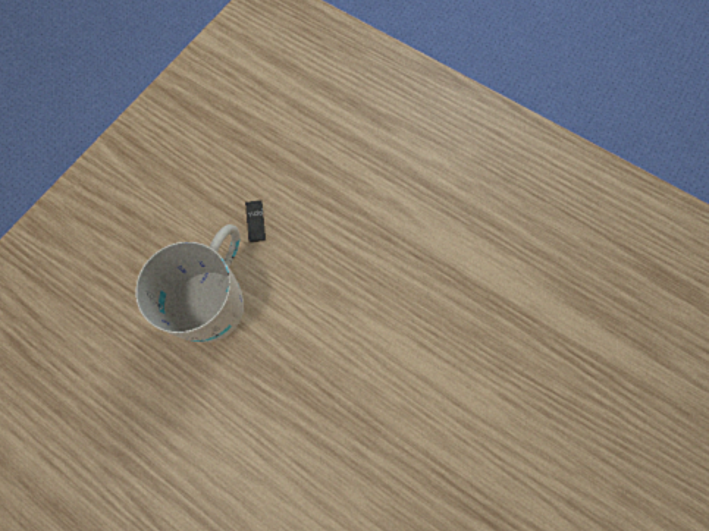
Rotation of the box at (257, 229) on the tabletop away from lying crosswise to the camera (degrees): 81
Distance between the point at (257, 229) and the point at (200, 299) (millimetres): 107
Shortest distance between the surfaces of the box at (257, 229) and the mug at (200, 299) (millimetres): 25
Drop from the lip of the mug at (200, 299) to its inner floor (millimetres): 94
